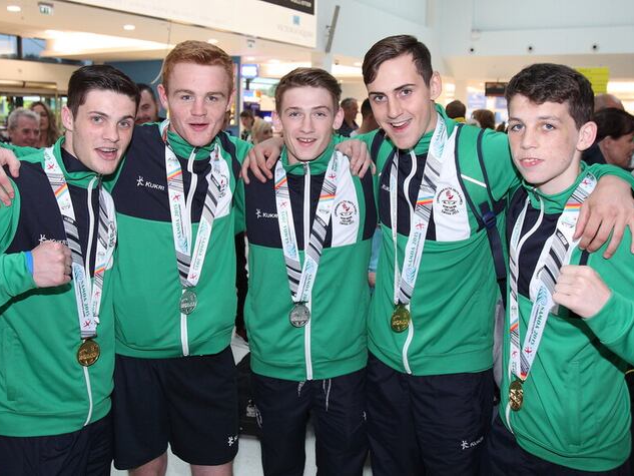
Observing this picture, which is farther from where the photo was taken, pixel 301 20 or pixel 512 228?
pixel 301 20

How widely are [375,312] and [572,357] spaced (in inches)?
31.4

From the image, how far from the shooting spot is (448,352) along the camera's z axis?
219cm

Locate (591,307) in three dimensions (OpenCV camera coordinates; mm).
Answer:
(663, 167, 1436)

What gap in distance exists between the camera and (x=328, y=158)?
2.42 metres

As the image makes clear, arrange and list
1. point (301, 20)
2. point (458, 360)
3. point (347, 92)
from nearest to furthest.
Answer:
point (458, 360) < point (301, 20) < point (347, 92)

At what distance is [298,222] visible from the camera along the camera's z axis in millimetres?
2363

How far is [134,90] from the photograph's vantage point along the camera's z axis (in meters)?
2.08

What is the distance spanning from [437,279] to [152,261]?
1.07 m

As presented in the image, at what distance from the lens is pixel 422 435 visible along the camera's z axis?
223 centimetres

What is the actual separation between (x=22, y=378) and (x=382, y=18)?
591 inches

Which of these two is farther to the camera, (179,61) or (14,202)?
(179,61)

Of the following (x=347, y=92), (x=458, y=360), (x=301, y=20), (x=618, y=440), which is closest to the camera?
(x=618, y=440)

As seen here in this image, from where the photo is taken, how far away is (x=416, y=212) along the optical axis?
2.19 meters

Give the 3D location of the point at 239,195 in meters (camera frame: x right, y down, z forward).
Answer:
(-0.33, -0.18, 2.54)

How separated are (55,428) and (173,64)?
141 centimetres

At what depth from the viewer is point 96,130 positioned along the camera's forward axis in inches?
77.4

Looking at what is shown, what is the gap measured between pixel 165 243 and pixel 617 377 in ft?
5.25

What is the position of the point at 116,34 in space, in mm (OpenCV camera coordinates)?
(-3623, -3677, 10670)

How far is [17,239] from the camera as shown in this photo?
185 centimetres

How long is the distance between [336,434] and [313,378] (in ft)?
0.79

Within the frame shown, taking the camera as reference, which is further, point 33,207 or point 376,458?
point 376,458

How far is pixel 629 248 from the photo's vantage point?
1611 mm
